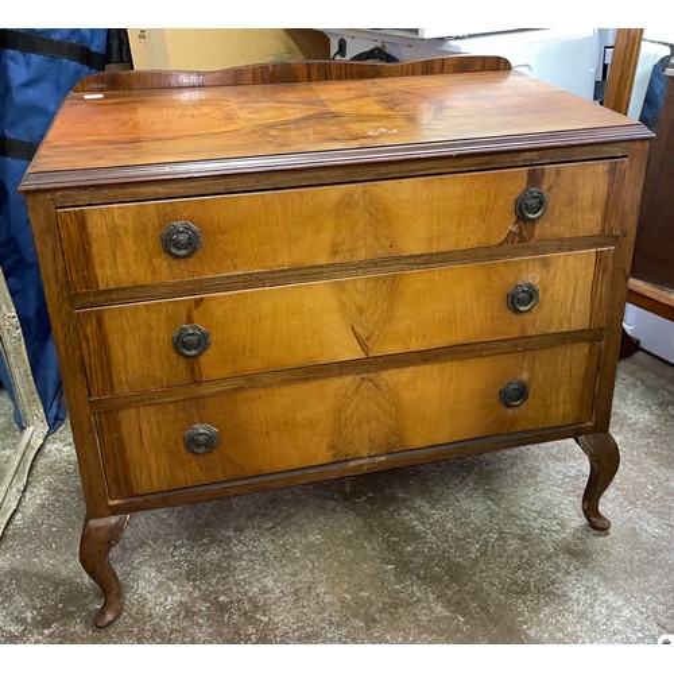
**The top drawer near <325, 224> — how long is it, in metres? Round it. Just the number.**
0.8

**Give me the direct distance from the walnut chest of drawers near <329, 278> to the front cabriole leg near <101, 565>. (Unit: metres) Round it. Just the number.**
0.6

**how long is the walnut chest of drawers
(Unit: metres) Round it. Just the number.**
0.9

**Roughly how long would you say the middle drawer near <337, 322> is, in metres? Round it. Just the number.**
0.8

**How long is the bottom drawer near <344, 419>, measured along its longest visible side, in metres? Round it. Just the number.**
0.8

**Depth to the top drawer near <325, 224>, please. (Unit: metres) Round it. Just the number.**
1.8

